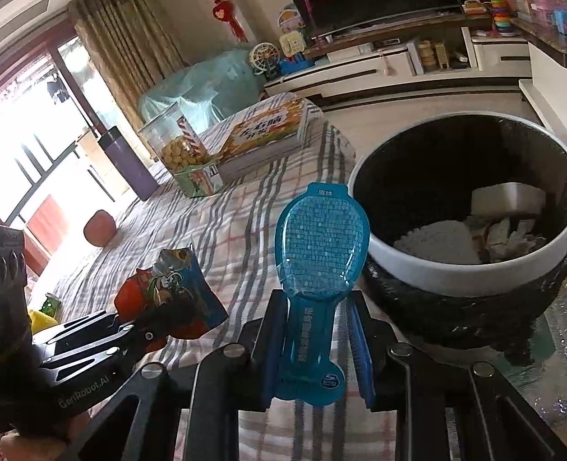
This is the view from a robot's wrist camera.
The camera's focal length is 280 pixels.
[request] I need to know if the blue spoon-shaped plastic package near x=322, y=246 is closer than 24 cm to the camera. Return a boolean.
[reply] True
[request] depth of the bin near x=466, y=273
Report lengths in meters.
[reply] Approximately 0.12 m.
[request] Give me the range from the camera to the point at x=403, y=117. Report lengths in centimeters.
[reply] Approximately 132 cm.
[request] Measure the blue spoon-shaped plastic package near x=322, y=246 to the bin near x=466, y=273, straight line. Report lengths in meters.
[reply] Approximately 0.08 m.
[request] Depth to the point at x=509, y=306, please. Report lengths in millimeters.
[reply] Approximately 119 mm.
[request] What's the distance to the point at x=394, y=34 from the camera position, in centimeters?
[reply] Approximately 124 cm.
